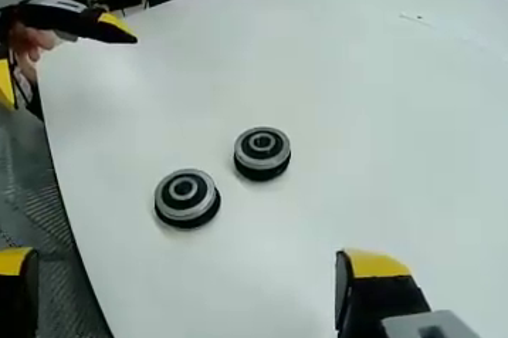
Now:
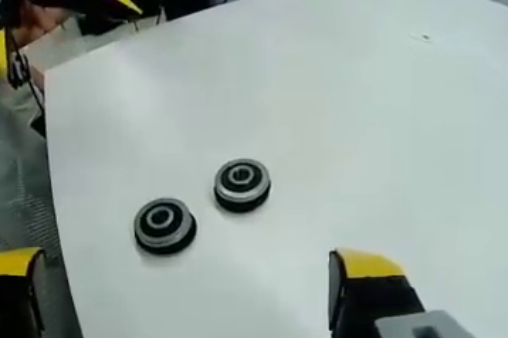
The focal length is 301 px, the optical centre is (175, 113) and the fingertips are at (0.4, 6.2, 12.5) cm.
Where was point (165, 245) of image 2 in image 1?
[189, 218]
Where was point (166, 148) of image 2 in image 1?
[176, 121]
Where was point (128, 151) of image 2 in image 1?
[136, 126]
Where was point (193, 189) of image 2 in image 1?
[211, 157]
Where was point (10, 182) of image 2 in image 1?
[9, 166]
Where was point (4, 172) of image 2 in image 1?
[0, 157]
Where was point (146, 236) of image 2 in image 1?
[169, 208]
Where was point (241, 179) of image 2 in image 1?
[262, 146]
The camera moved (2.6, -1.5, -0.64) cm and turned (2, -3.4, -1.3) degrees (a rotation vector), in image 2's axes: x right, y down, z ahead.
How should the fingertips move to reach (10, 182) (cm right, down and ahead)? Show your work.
Match in image 1: (9, 166)
Lens distortion: too large to triangulate
Depth ≈ 27.8 cm
Right of the camera ≈ -17.4 cm
Down from the camera ≈ 7.3 cm
From the fingertips = (right, down, depth) − fingertips = (-17.4, 7.3, 27.8) − (0.4, 6.2, 12.5) = (-17.8, 1.1, 15.3) cm
Between the fingers? no
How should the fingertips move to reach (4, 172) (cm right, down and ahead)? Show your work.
Match in image 1: (0, 157)
Lens distortion: too large to triangulate
Depth ≈ 27.7 cm
Right of the camera ≈ -17.9 cm
Down from the camera ≈ 6.3 cm
From the fingertips = (right, down, depth) − fingertips = (-17.9, 6.3, 27.7) − (0.4, 6.2, 12.5) = (-18.3, 0.1, 15.2) cm
Between the fingers? no
